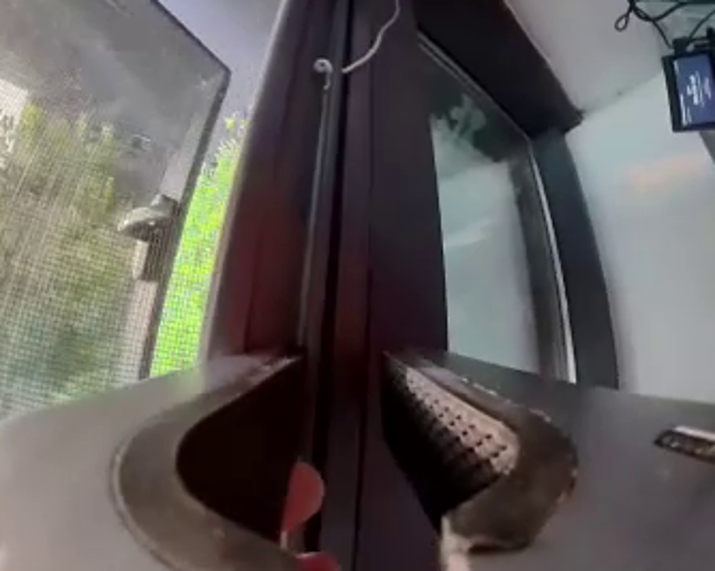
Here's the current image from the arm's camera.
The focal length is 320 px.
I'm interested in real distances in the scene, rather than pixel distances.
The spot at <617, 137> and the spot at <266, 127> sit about 79.1 cm from each other.
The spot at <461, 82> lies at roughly 51.2 cm from the camera.
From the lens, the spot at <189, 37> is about 39.5 cm away.
